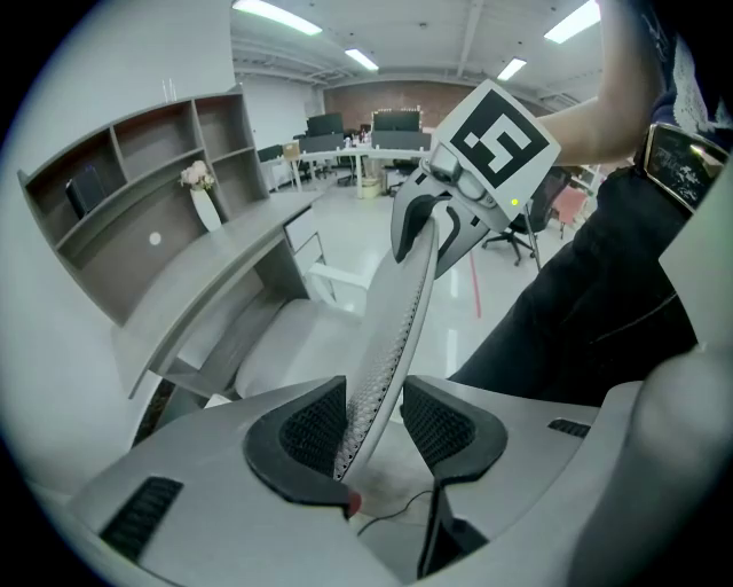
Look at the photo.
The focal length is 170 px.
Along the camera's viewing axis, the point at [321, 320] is 65 cm out.
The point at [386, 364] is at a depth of 11 cm.
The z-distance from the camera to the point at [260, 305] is 83 cm.
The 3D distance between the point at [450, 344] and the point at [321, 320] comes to 78 cm.
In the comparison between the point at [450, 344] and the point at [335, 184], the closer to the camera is the point at [450, 344].
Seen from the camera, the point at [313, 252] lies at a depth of 85 cm.
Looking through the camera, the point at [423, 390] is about 9 cm away.
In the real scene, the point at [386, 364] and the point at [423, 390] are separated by 3 cm, point to point.
